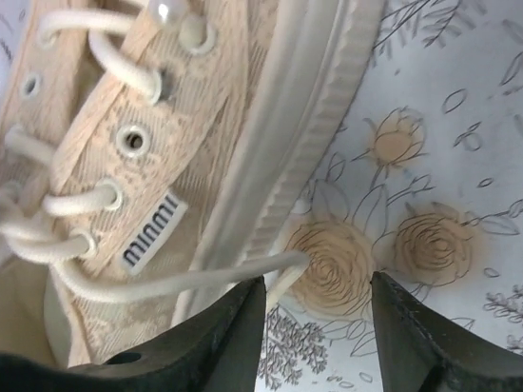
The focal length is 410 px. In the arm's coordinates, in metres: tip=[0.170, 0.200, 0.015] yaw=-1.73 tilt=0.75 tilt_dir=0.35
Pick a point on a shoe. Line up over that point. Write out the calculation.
Shoe: pixel (144, 219)
Spot straight below the gripper: (332, 273)
Error right in the image ≈ -0.027 m
Error up in the image ≈ 0.031 m
Image right, in the arm's axes = (cos(yaw), sin(yaw)) = (cos(-1.73), sin(-1.73)) = (-0.159, -0.987)
Image up, in the arm's axes = (-sin(yaw), cos(yaw)) = (0.987, -0.159)
Move = error right × image right + error up × image up = -0.027 × (-0.159, -0.987) + 0.031 × (0.987, -0.159) = (0.035, 0.022) m
Target = tip + move = (0.170, 0.200) + (0.035, 0.022) = (0.205, 0.222) m
Distance to move = √(0.035² + 0.022²) = 0.041 m
Lined up already (within 0.02 m)? 0.041 ≥ 0.02, so no
